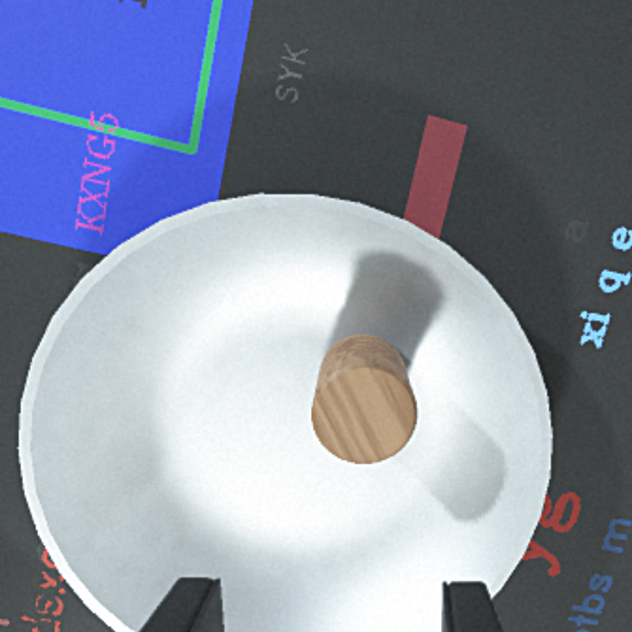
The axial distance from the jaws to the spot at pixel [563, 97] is 119 mm.
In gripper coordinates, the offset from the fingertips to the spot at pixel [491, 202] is 36 mm right, 54 mm up and 116 mm forward.
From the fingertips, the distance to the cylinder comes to 69 mm.
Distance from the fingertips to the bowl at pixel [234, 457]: 113 mm.
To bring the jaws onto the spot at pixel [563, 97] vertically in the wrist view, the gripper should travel 84 mm up.
